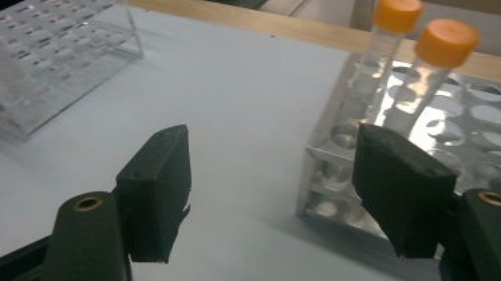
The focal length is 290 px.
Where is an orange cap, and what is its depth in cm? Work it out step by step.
Location: (448, 40)
Edges: (423, 32), (468, 54)
Span in the image = sqrt((468 - 423)**2 + (54 - 32)**2) = 50 px
Real span ~ 1.9 cm
Distance = focal length * real span / span in the image = 290 * 1.9 / 50 = 11.0 cm
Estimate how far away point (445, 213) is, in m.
0.07
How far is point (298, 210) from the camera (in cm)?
20.1
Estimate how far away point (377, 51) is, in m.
0.15
